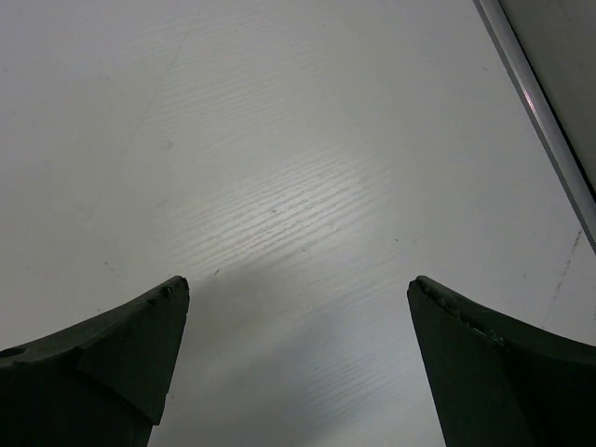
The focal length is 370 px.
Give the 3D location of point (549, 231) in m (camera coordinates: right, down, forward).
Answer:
(0.180, 0.004, 0.264)

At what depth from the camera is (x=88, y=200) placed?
214mm

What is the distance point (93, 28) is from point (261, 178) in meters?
0.140

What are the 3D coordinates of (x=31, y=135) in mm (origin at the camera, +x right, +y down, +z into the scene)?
(-159, -53, 212)

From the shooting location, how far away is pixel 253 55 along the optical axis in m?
0.240

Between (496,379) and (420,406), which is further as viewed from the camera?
(420,406)

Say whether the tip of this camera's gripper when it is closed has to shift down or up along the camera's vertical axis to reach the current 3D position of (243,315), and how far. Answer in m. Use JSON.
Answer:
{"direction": "down", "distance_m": 0.031}

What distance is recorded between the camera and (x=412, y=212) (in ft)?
0.809

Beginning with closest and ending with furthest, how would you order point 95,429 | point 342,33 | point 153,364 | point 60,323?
point 95,429
point 153,364
point 60,323
point 342,33

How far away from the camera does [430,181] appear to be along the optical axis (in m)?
0.251

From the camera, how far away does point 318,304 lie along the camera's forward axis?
229 millimetres

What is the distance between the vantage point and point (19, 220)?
206mm

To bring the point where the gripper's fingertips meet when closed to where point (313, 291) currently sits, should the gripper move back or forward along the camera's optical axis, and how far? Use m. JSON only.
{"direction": "forward", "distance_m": 0.081}

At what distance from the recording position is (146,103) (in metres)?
0.226

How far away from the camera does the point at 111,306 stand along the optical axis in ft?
0.688

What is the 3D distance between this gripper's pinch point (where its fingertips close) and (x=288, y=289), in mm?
80

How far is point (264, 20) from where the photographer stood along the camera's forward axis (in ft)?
0.802

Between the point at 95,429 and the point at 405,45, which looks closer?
the point at 95,429

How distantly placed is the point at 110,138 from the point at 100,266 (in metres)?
0.077

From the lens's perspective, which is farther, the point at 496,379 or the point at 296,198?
the point at 296,198

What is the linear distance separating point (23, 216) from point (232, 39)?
166 millimetres

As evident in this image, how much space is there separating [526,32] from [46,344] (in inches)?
14.48

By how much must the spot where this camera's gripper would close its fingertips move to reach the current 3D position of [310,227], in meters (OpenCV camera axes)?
(0.007, -0.022, 0.086)

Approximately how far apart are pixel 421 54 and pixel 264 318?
21.3cm

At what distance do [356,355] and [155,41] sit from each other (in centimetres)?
23.6

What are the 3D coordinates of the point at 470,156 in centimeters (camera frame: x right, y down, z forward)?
(12.0, -4.9, 25.9)

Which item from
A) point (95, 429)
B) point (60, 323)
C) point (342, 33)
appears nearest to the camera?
point (95, 429)
